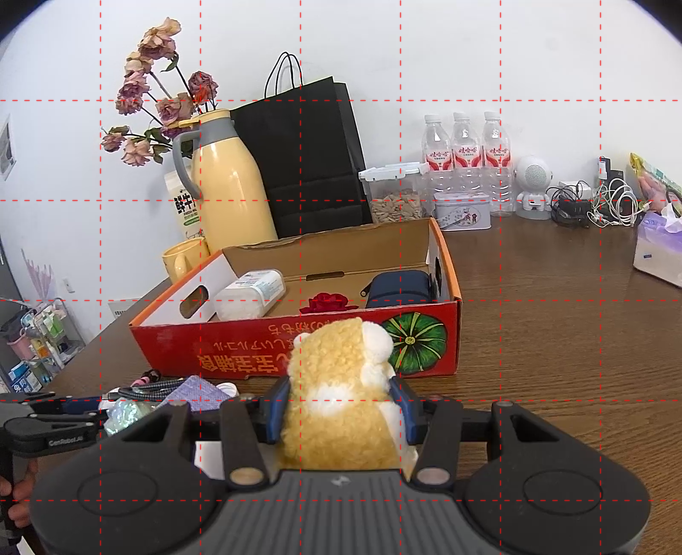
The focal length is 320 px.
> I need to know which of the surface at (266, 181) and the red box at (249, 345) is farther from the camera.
The surface at (266, 181).
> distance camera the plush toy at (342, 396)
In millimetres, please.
~111 millimeters.
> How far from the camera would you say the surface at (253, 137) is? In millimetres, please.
~592 millimeters.
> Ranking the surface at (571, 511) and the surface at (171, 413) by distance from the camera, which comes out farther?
The surface at (171, 413).
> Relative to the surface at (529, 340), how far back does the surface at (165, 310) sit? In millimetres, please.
~85 millimeters.
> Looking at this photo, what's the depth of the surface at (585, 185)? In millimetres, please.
~495 millimeters.
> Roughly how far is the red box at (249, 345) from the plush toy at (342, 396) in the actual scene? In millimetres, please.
~173 millimeters.
